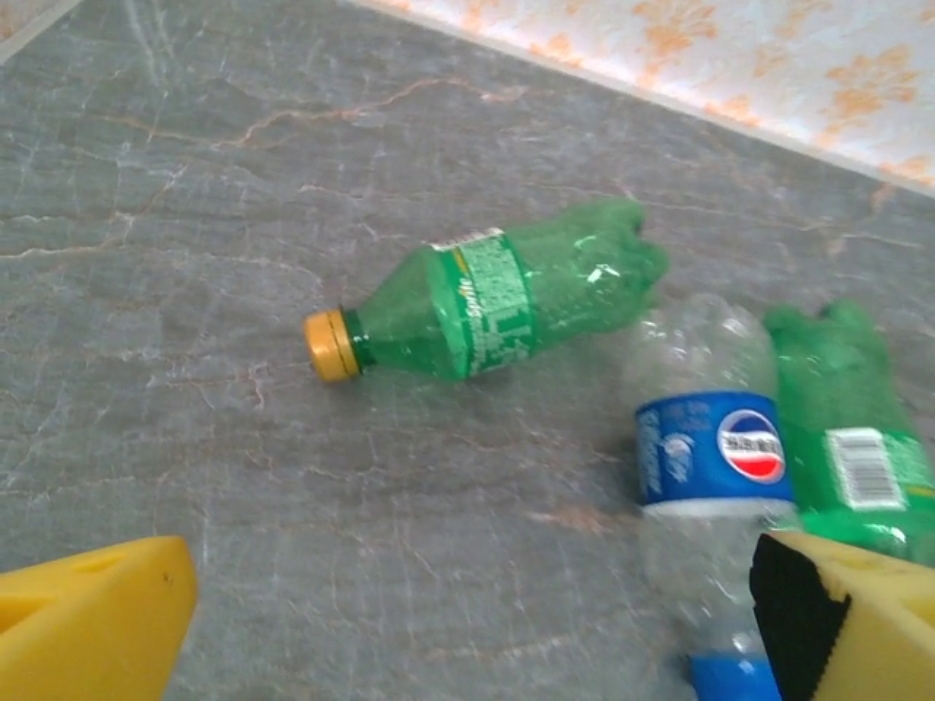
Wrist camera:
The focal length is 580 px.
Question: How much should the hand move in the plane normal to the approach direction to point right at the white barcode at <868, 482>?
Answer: 15.0 centimeters to the right and 6.5 centimeters down

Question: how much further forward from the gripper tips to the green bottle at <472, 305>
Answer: 14.6 centimeters

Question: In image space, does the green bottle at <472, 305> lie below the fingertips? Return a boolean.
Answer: false

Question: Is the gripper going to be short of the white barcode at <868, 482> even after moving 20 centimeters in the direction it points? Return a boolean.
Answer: false

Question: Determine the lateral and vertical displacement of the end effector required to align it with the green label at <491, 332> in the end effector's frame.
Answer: 0.9 centimeters to the right and 2.3 centimeters down

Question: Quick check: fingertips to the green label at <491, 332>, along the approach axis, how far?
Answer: 14.5 centimeters

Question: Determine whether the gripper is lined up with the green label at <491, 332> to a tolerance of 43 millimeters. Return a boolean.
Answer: true

